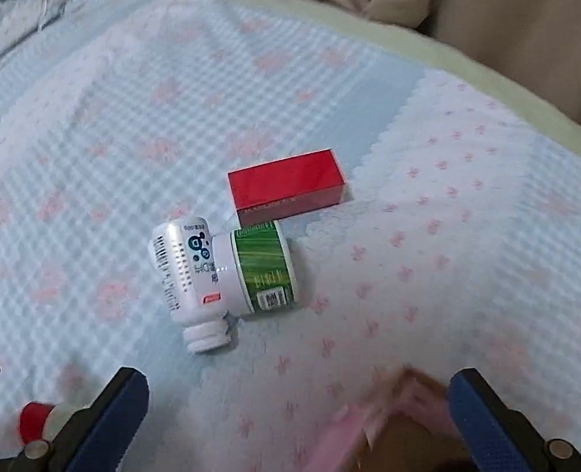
1. At what distance from the camera does the surface at [21, 407] appear? (Unit: inches)
about 9.6 in
2. Which has more distance from the camera: the surface at [546, 118] or the surface at [170, 282]?
the surface at [546, 118]
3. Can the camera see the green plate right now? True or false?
false
4. Locate the white bottle and estimate the distance from the camera (inches).
[194, 280], 10.1 in
